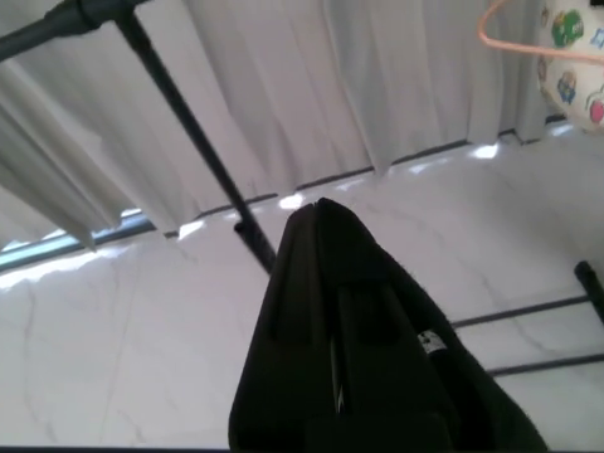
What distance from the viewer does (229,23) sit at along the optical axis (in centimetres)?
125.3

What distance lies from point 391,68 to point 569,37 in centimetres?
87.4

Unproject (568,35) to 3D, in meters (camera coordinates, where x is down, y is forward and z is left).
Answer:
(-0.282, 0.617, -0.393)

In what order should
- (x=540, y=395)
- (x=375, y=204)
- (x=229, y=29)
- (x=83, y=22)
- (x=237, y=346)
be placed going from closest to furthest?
(x=83, y=22)
(x=540, y=395)
(x=229, y=29)
(x=237, y=346)
(x=375, y=204)

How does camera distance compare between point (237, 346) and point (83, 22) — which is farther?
point (237, 346)

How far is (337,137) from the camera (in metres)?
1.638

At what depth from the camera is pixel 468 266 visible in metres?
1.363

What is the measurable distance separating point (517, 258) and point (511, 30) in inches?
28.84

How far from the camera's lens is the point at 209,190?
5.881ft

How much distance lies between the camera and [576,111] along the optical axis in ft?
2.125

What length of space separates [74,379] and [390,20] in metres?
1.733

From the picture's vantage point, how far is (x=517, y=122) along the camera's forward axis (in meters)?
1.560

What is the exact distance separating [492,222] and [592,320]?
419 millimetres

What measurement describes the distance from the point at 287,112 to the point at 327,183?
374mm

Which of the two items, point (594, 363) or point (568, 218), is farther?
point (568, 218)

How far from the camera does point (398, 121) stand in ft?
5.250

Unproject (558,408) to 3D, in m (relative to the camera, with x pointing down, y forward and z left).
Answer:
(0.463, 1.055, -0.650)

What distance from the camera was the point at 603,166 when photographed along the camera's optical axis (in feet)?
4.698

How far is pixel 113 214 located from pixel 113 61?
0.755 metres

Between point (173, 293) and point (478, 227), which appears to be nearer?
point (478, 227)

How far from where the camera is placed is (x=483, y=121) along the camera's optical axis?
5.106 ft

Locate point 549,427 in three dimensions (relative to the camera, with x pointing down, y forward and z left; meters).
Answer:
(0.500, 1.031, -0.614)

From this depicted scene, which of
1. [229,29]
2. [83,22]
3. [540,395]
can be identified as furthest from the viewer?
[229,29]
